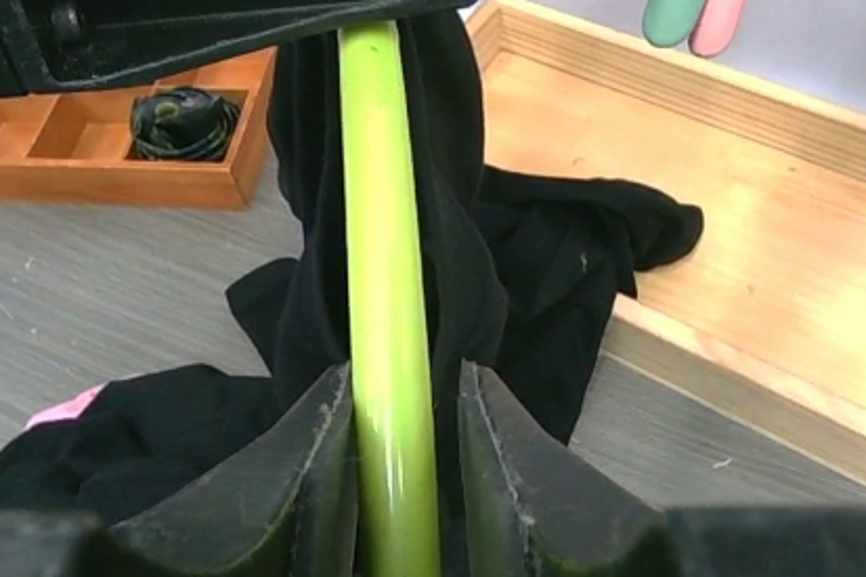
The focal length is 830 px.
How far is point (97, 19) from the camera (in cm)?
14.0
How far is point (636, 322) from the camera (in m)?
0.500
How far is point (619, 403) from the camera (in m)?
0.526
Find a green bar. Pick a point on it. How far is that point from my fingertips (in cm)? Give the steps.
Where the fingertips would meet: pixel (408, 381), depth ≈ 14.9 cm
Green bar: pixel (393, 376), depth ≈ 12.1 cm
Forward = object depth − fingertip depth = 12.1 − 14.9 = -2.8 cm
Right of the fingertips ≈ -0.2 cm
Down from the fingertips ≈ -0.4 cm
Distance = √(forward² + right² + down²) = √((-2.8)² + (-0.2)² + (-0.4)²) = 2.8 cm
